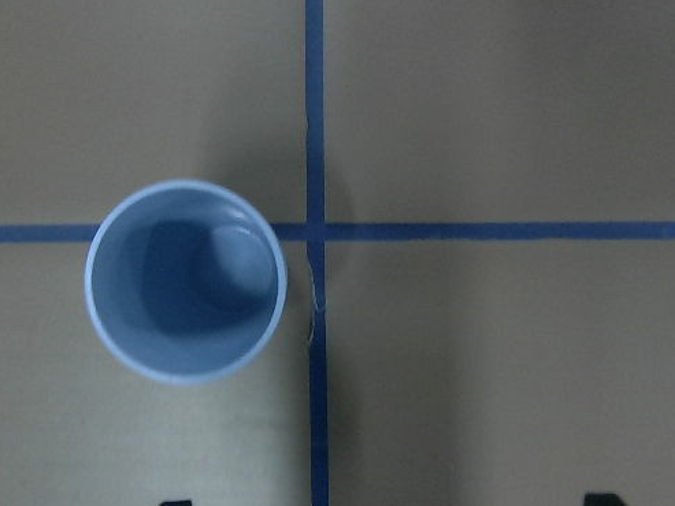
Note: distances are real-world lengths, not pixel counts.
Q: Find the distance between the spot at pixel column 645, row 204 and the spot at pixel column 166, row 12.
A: About 28.2 cm
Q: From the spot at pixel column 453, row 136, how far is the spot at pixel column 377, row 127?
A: About 4.2 cm
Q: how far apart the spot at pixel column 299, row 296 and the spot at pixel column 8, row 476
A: About 19.3 cm
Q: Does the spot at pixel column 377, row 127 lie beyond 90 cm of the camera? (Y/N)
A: N
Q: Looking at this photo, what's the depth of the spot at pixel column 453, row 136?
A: About 35.2 cm
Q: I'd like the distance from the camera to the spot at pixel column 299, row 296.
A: About 35.2 cm
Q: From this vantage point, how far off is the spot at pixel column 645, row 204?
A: About 35.3 cm
